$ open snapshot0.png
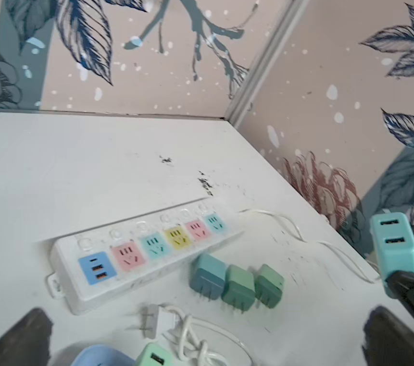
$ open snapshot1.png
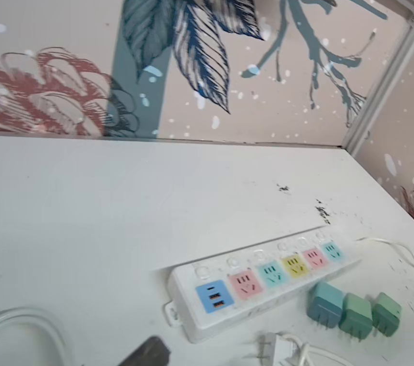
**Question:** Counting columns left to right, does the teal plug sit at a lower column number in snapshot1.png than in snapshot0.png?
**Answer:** no

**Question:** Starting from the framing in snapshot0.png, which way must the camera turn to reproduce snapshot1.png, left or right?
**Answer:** left

